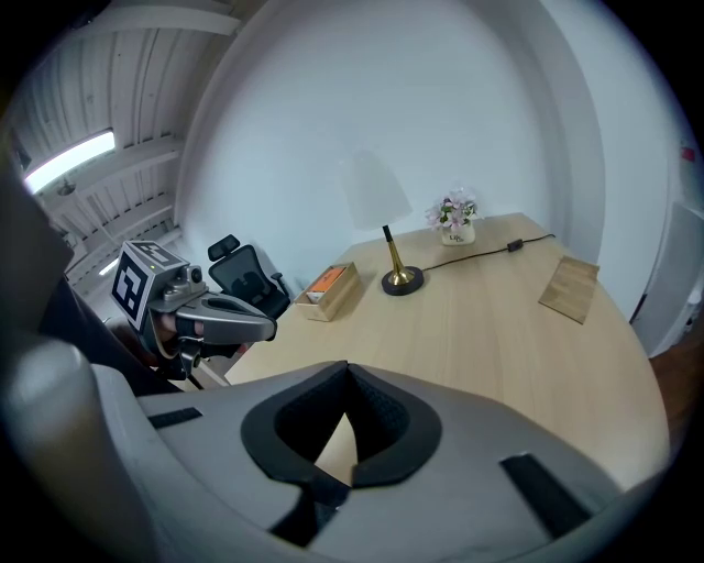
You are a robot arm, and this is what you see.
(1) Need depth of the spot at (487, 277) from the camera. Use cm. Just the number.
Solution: 36.6
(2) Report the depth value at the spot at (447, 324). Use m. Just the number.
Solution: 0.314
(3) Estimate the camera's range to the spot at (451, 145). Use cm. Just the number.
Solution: 56.4
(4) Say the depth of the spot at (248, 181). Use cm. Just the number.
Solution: 106.1
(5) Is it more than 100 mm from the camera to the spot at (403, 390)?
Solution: no
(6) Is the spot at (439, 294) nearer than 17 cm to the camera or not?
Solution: no
